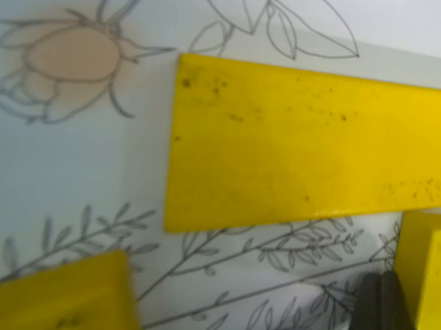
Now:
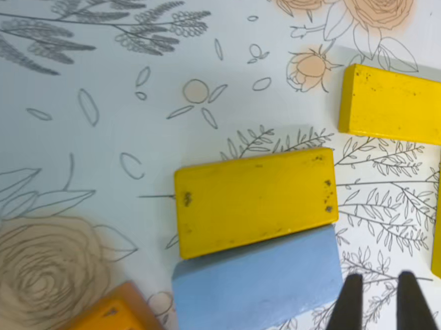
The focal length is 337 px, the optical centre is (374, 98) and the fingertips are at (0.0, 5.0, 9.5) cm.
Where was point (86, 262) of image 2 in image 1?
out of view
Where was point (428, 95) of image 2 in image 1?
[375, 116]
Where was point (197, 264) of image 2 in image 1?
out of view
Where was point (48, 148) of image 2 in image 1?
out of view
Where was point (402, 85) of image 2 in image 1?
[313, 101]
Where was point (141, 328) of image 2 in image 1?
out of view
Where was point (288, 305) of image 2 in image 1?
out of view
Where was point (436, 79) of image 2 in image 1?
[391, 77]
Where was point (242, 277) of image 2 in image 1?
out of view
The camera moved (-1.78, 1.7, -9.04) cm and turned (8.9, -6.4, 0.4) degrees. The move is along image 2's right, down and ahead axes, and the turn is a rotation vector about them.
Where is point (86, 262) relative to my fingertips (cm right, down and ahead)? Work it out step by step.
Same point in image 1: out of view, so can't triangulate
Estimated depth ≈ 11.9 cm
Right of the camera ≈ -10.2 cm
Down from the camera ≈ 5.5 cm
From the fingertips = (right, down, depth) − fingertips = (-10.2, 5.5, 11.9) − (0.0, 5.0, 9.5) = (-10.2, 0.5, 2.4) cm
Between the fingers? no
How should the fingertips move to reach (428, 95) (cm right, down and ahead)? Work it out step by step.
Same point in image 1: (375, 116)
Lens distortion: small
Without the rotation = (375, 116) rotated by (-8.9, 6.4, -0.4) degrees = (414, 170)
Parallax in y = 170 − 95 = 75 px
Pixels from centre = 170 − 98 = 72 px
Depth = (focal length × move down − pixels from centre × move ahead) / parallax = (337 × 1.7 − 72 × (-9.04)) / 75 = (572.9 − (-650.88)) / 75 = 1223.78 / 75 = 16.3 cm
Right of the camera = (x − centre x) × depth / focal length = (428 − 374) × 16.3 / 337 = 2.6 cm
Down from the camera = (y − centre y) × depth / focal length = (95 − 98) × 16.3 / 337 = -0.1 cm
From the fingertips = (right, down, depth) − fingertips = (2.6, -0.1, 16.3) − (0.0, 5.0, 9.5) = (2.6, -5.1, 6.8) cm
Between the fingers? no
